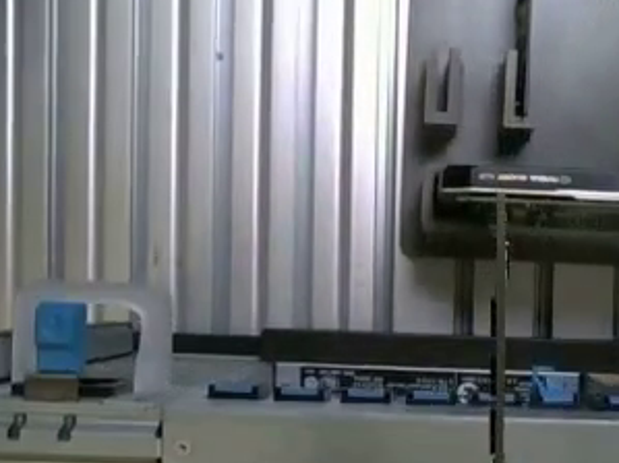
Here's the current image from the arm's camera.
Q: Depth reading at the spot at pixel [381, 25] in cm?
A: around 41.0cm
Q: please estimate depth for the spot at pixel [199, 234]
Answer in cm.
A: around 40.9cm
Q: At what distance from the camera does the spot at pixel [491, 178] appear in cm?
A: around 32.2cm
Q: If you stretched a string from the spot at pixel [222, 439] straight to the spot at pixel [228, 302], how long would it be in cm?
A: around 17.4cm
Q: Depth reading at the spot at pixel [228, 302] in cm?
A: around 40.4cm
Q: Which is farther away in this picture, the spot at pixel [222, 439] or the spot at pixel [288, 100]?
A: the spot at pixel [288, 100]
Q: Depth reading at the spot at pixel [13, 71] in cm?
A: around 42.8cm
